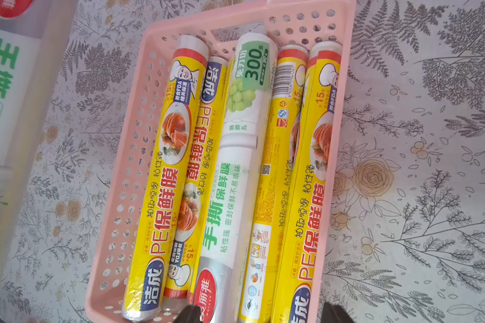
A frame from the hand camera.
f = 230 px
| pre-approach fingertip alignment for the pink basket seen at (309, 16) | Right: 4.9 centimeters and up: 13.1 centimeters. |
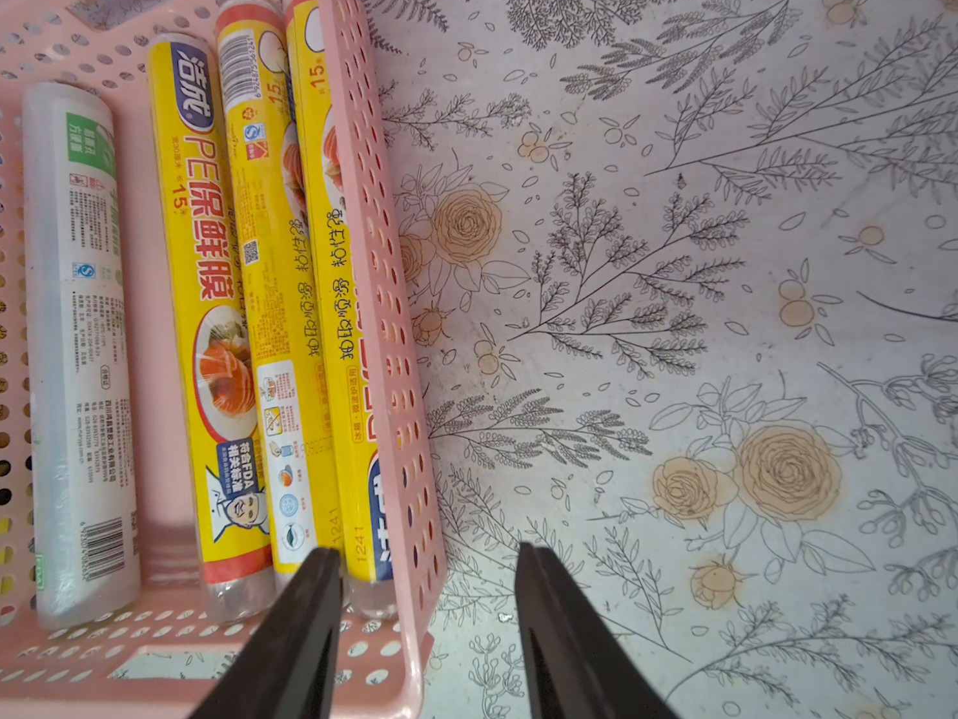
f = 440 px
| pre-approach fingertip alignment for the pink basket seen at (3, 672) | Left: 20.9 centimeters and down: 14.9 centimeters. |
